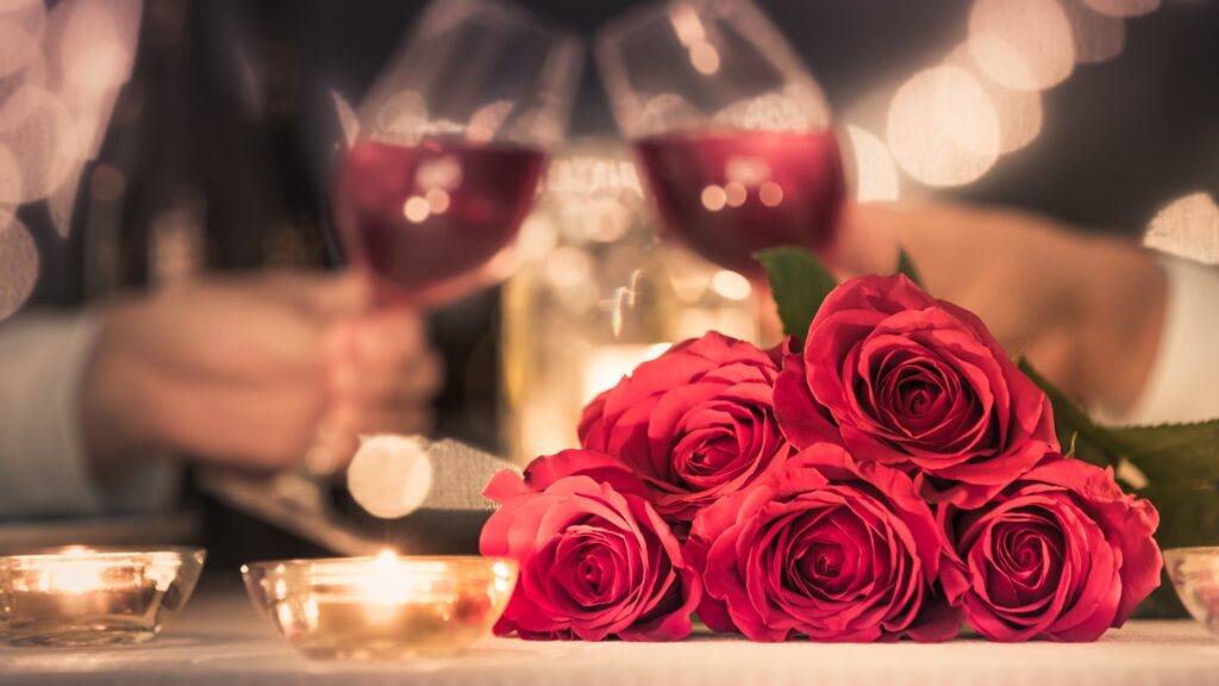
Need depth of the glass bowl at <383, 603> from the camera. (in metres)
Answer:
0.550 metres
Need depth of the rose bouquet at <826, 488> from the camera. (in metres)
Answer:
0.588 metres
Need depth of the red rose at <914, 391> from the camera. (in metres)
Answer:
0.589 metres
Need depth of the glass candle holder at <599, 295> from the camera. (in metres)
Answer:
1.088 metres
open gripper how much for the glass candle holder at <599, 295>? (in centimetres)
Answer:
12.0 centimetres
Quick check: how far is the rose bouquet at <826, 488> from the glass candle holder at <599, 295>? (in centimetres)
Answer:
50.8 centimetres
